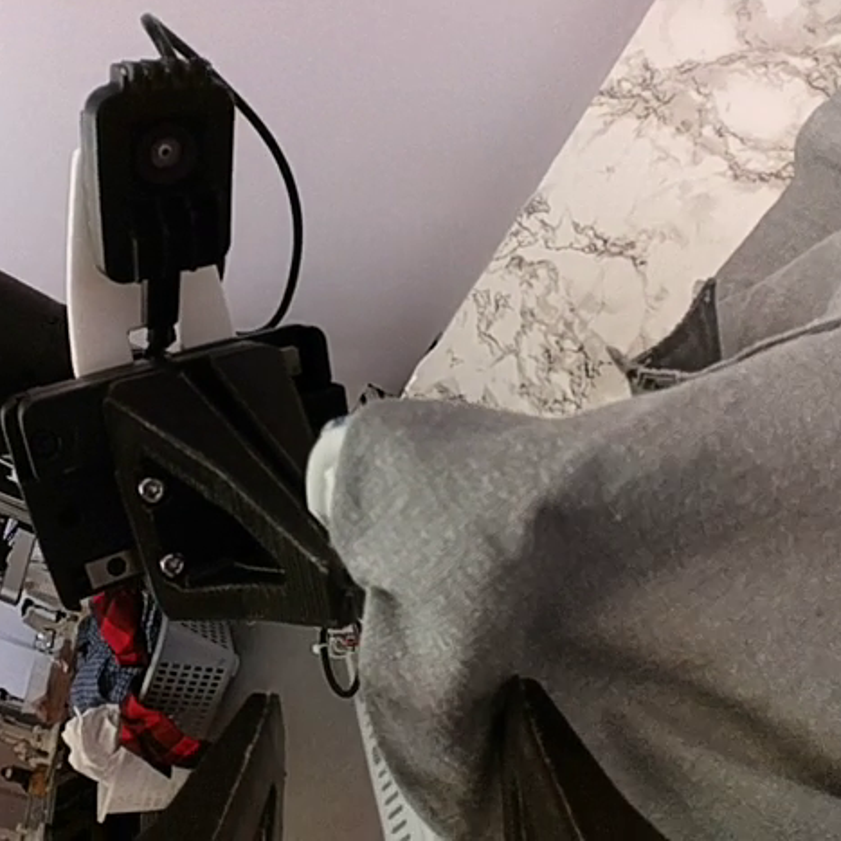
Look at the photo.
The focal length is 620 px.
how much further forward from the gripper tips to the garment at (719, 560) It's 0.7 cm.
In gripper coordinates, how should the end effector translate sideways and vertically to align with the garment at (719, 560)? Go 5.5 cm right and 2.5 cm up.
